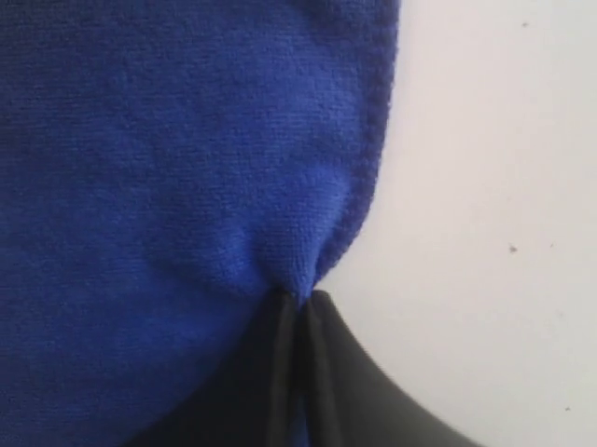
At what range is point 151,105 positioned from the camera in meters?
0.113

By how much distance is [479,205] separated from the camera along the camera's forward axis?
0.118m

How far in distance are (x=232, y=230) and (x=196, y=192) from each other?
0.51 inches

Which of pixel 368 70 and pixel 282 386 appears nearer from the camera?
pixel 282 386

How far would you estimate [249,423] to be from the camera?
2.49 inches

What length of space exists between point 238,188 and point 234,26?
3.9 cm

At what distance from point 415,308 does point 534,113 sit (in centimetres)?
5.8

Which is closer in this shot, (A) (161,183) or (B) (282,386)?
(B) (282,386)

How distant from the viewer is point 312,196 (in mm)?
114

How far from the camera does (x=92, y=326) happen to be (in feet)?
0.392

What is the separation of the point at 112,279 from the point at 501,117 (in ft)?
0.346

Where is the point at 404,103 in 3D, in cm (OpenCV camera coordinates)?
(2.7, -2.5, 11.4)

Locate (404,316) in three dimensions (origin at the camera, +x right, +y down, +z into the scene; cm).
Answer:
(2.9, 3.0, 12.4)

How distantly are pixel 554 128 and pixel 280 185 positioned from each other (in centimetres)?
6.9

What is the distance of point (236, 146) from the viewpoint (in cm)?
11.2

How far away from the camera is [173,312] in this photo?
0.120 m

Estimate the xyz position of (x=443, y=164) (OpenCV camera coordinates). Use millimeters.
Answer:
(37, -10, 116)

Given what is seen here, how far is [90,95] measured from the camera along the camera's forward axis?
112 millimetres

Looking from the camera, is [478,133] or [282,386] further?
[478,133]

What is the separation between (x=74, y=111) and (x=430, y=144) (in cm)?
8.8

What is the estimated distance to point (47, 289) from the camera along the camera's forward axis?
4.64 inches
